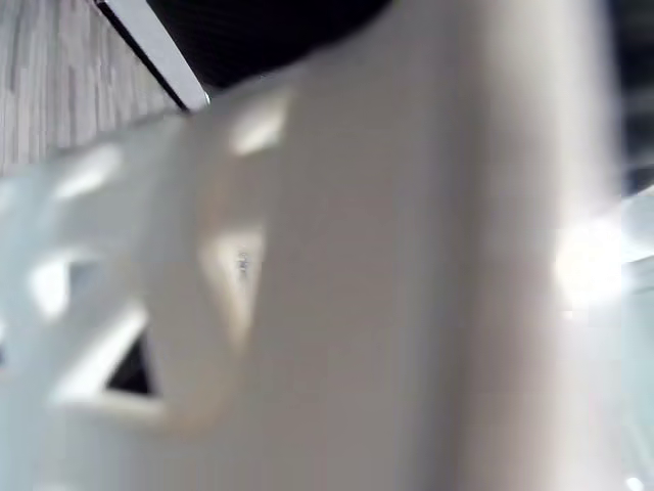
**Question:** Give the depth of the point at (476, 135) relative to the camera. [cm]
**Answer:** Roughly 12.5 centimeters from the viewpoint.

**Question:** If I drew a straight line from the point at (480, 53) to the point at (486, 153), how long would it be, in cm?
**Answer:** I'd say 3.8 centimeters.

**Question:** The point at (486, 153) — depth, in cm?
**Answer:** Somewhere near 12.8 centimeters.

